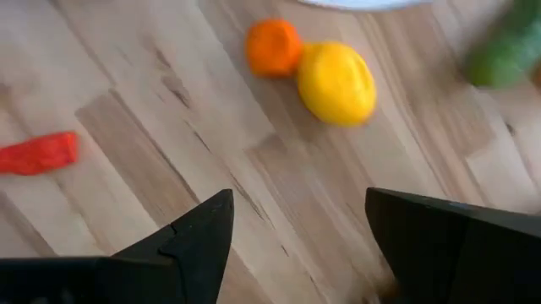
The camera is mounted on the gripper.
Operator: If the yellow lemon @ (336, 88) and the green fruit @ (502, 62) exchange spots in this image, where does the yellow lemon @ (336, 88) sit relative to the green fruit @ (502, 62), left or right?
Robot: right
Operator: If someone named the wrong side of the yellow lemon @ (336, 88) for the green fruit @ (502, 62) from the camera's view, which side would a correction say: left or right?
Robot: right
